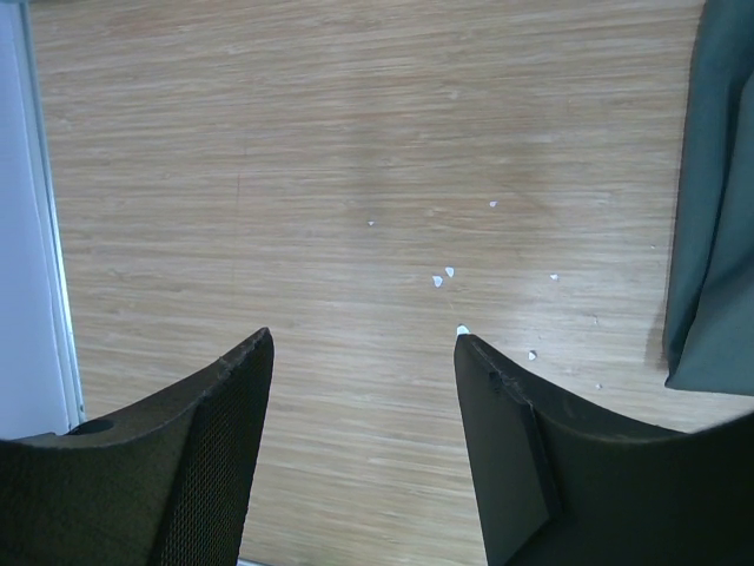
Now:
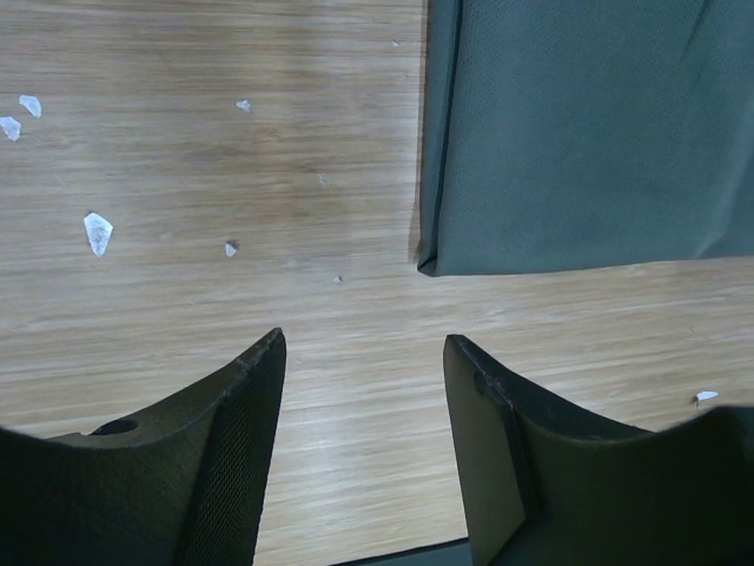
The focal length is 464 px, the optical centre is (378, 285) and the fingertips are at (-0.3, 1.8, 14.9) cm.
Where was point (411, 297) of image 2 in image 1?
[654, 409]
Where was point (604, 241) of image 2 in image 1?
out of view
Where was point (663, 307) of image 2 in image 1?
out of view
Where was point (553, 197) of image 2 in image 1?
out of view
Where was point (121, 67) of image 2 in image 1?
[495, 256]
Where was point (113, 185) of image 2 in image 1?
[476, 312]
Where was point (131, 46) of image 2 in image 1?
[502, 246]
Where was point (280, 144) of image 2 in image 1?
[572, 298]
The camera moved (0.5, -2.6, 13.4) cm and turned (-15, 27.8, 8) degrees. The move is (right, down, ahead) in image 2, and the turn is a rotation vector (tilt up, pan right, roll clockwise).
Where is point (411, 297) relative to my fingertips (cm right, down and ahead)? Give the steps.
Same point in image 1: (654, 409)
Lens distortion: small
With the camera's turn undone = (654, 409) rotated by (15, -27.8, -8) degrees = (402, 256)
Shift in y = 256 - 297 = -41 px
Pixels from centre = 256 - 285 = -29 px
Depth = (focal length * move down - pixels from centre * move ahead) / shift = (464 * (-2.6) - (-29) * 13.4) / (-41) = (-1206.4 - (-388.6)) / (-41) = -817.8 / (-41) = 19.9 cm
Right of the camera = (x - centre x) * depth / focal length = (411 - 378) * 19.9 / 464 = 1.4 cm
Down from the camera = (y - centre y) * depth / focal length = (297 - 285) * 19.9 / 464 = 0.5 cm
Offset = (right, down, depth) - fingertips = (1.4, 0.5, 19.9) - (-0.3, 1.8, 14.9) = (1.7, -1.3, 5.0) cm
Between the fingers? no
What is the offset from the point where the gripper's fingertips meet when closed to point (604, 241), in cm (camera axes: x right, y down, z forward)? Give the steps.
Same point in image 1: out of view, so can't triangulate
Depth ~ 21.5 cm
Right of the camera = (x - centre x) * depth / focal length = (604 - 378) * 21.5 / 464 = 10.5 cm
Down from the camera = (y - centre y) * depth / focal length = (241 - 285) * 21.5 / 464 = -2.0 cm
Offset = (right, down, depth) - fingertips = (10.5, -2.0, 21.5) - (-0.3, 1.8, 14.9) = (10.8, -3.8, 6.6) cm
Between the fingers? no
